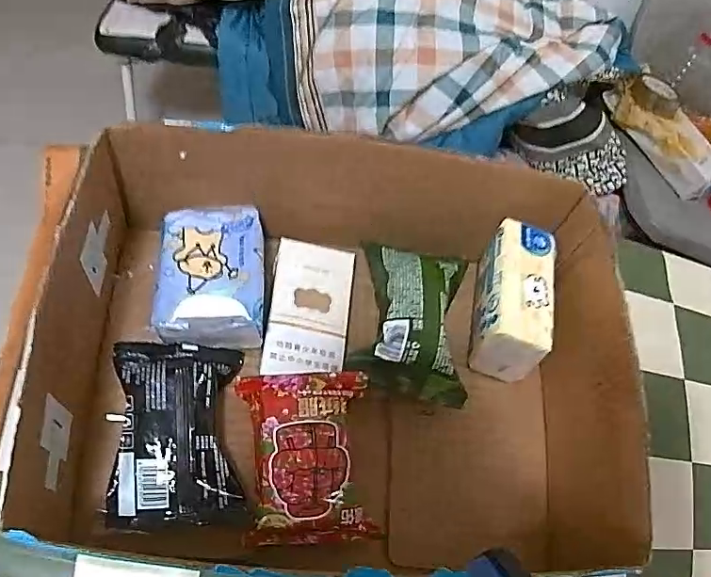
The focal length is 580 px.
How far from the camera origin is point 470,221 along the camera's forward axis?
40.8 cm

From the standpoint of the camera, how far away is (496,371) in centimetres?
39.4

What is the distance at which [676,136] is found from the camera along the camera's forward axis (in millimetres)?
1011

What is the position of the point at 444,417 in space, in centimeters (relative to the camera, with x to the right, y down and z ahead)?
(6.3, 8.5, 38.5)

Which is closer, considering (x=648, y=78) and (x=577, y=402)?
(x=577, y=402)

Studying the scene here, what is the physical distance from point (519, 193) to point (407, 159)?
8.3 centimetres

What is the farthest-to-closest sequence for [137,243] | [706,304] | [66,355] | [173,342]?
[706,304] > [137,243] > [173,342] > [66,355]

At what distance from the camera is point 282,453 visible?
32.4 cm

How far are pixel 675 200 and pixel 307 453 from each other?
1031 mm

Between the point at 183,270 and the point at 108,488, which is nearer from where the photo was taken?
the point at 108,488

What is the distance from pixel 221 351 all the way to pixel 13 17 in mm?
1906

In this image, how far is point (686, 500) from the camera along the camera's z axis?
0.41 meters

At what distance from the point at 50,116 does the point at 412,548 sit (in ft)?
4.90

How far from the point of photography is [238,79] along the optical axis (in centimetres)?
99.4

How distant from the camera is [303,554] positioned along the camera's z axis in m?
0.32

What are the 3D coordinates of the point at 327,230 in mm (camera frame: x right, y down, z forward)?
(-19, -42, 417)

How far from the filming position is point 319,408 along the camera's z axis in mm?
339

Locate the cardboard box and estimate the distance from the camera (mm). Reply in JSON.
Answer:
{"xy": [316, 168], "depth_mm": 367}
